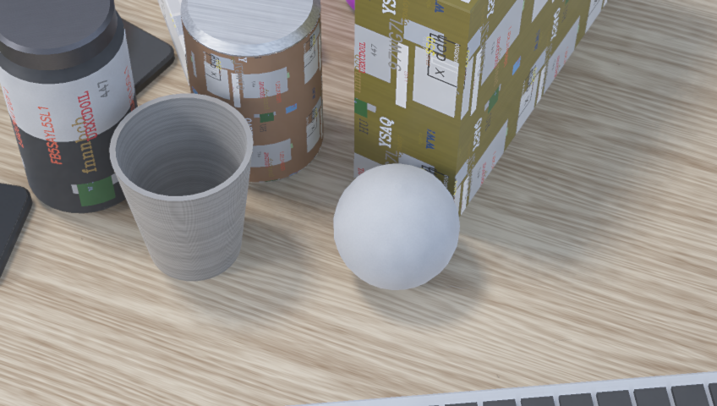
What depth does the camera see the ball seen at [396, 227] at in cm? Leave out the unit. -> 70.5
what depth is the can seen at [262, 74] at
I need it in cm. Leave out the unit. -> 72.7
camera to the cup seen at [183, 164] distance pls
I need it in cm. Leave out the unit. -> 76.0
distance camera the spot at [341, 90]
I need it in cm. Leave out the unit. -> 84.6
